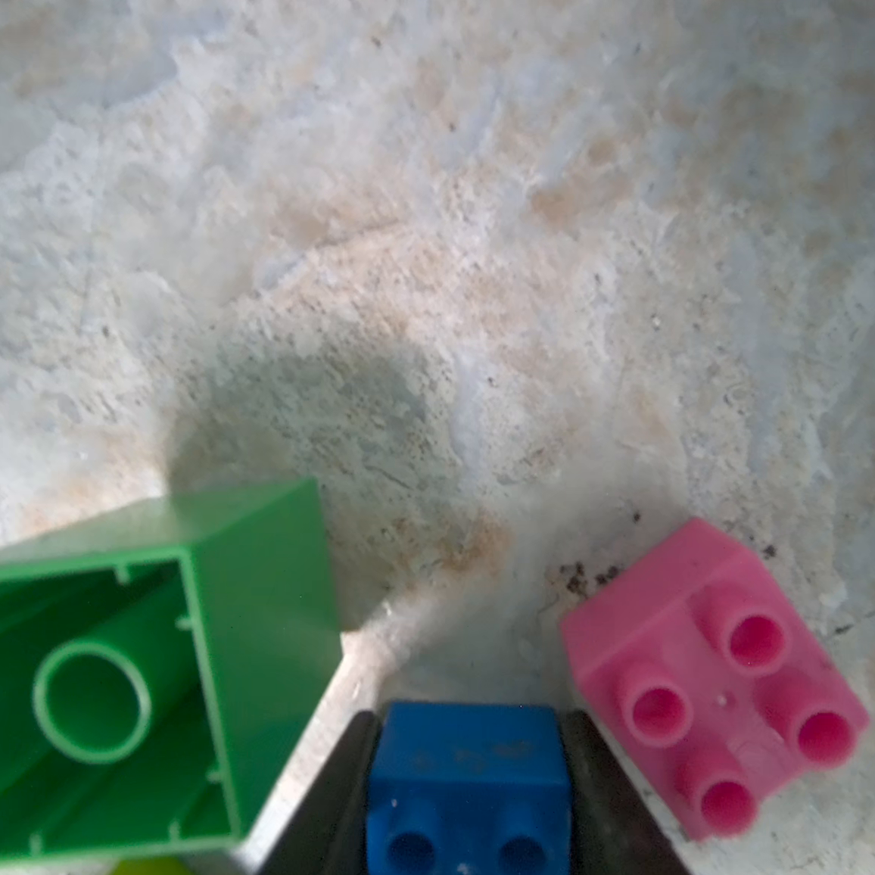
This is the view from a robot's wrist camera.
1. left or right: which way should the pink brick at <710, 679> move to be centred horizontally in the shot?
left
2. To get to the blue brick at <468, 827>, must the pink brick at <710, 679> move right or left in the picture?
left
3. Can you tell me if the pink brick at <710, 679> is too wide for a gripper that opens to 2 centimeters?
Yes
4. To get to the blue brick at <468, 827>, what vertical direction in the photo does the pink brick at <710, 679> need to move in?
down
